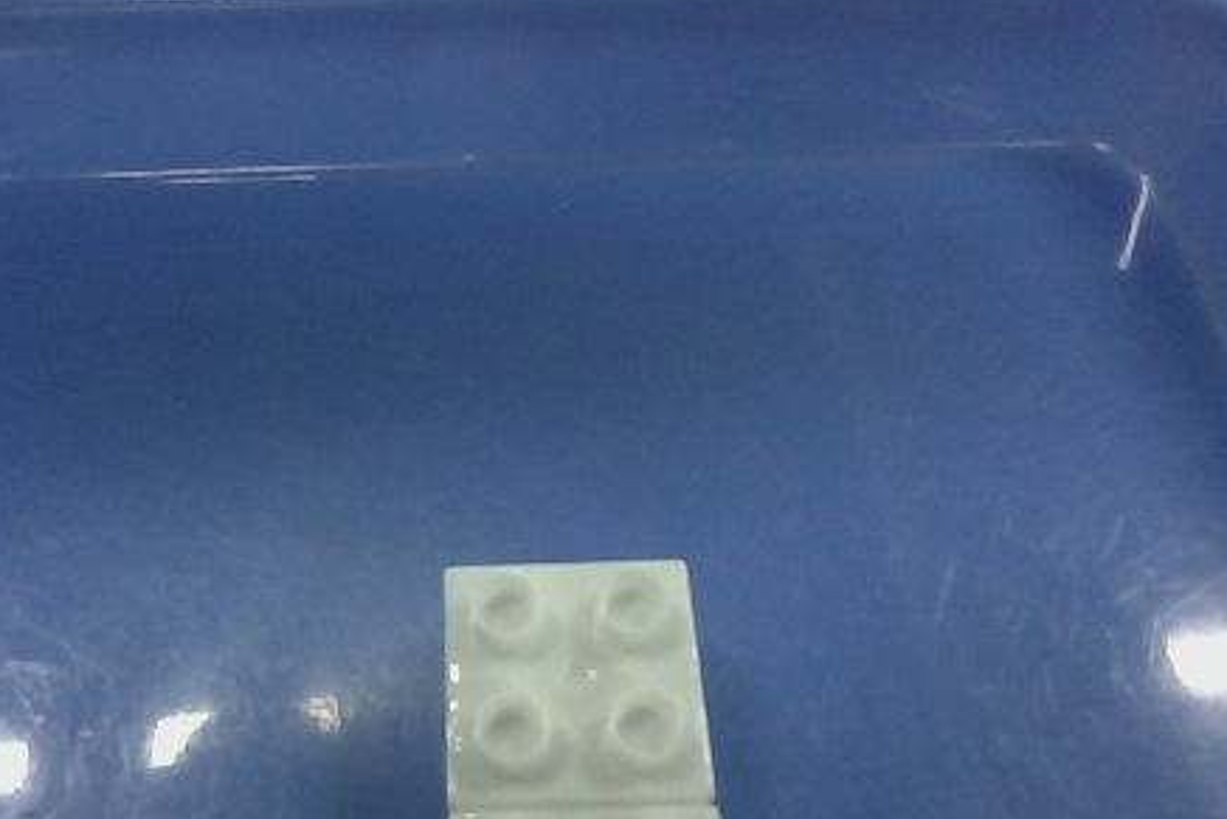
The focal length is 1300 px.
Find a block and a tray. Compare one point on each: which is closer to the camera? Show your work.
Block: at (575, 682), depth ≈ 16.1 cm
Tray: at (111, 316), depth ≈ 21.7 cm
Compare the depths: 16.1 < 21.7
Closer: block
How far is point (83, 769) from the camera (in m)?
0.175
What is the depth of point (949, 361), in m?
0.215
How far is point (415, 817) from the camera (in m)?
0.173
